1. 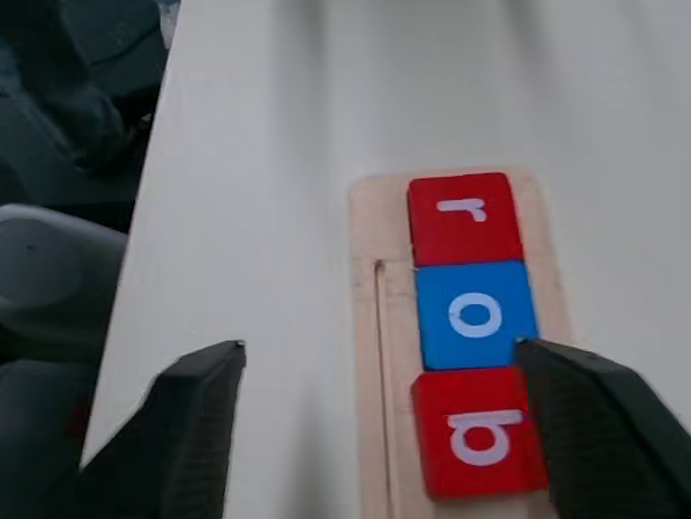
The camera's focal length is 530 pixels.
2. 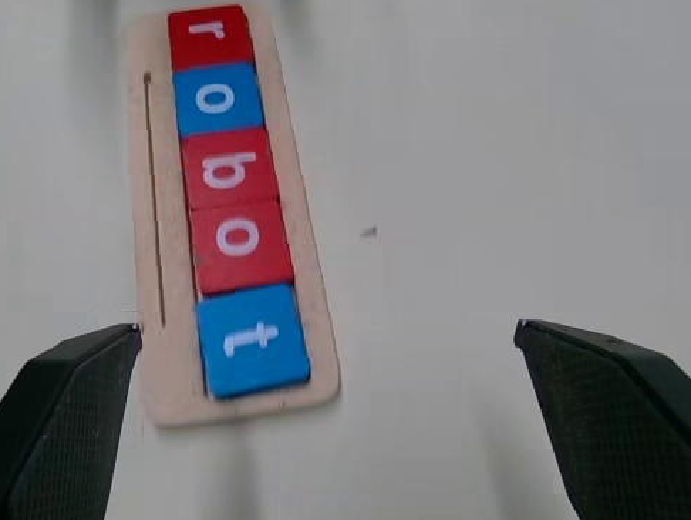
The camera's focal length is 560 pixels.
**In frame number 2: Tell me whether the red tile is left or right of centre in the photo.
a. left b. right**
a. left

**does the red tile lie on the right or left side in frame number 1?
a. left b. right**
b. right

